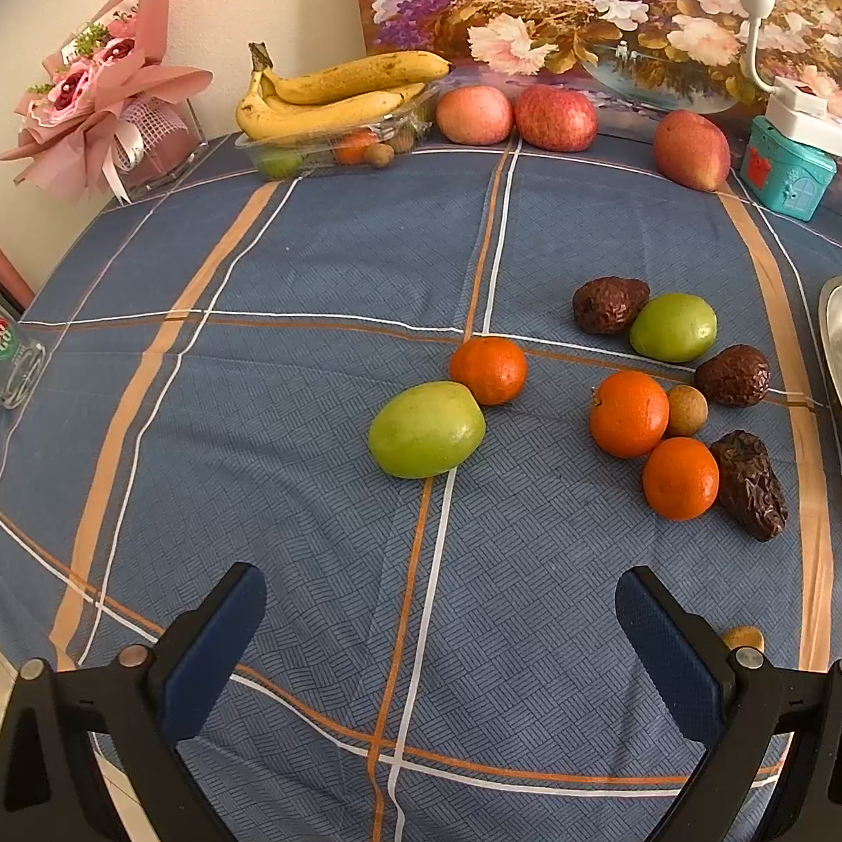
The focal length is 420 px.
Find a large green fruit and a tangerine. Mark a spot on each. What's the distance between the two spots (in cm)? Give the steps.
Large green fruit: pixel (424, 431), depth ≈ 16.6 cm
Tangerine: pixel (629, 406), depth ≈ 16.1 cm
Difference in the image plane ≈ 8.5 cm
Depth difference = 16.6 − 16.1 = 0.5 cm
Total distance = √(difference in the image plane² + depth difference²) = √(8.5² + 0.5²) = 8.5 cm
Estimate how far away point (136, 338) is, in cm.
26.2
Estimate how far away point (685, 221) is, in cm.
24.4
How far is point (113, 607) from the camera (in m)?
0.174
